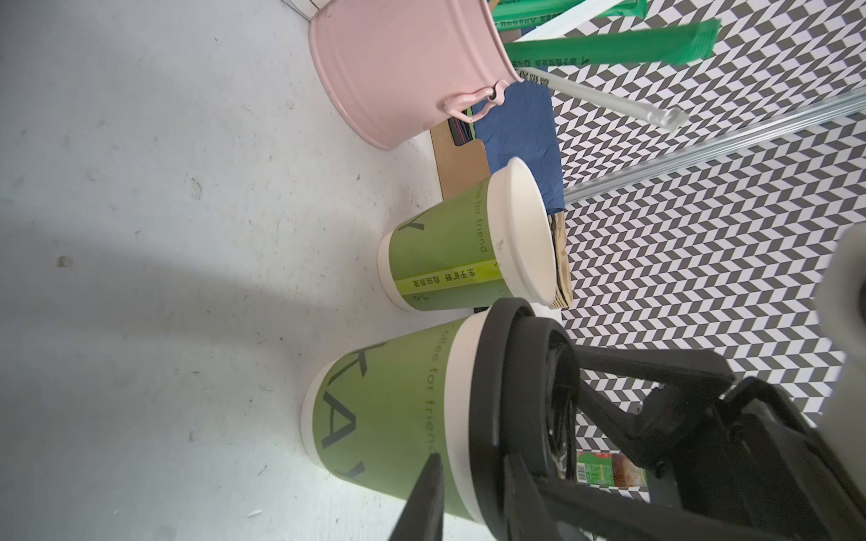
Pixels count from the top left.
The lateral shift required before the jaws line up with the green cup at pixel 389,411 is 0.029 metres to the left.
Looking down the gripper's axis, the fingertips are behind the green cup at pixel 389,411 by 0.028 metres.
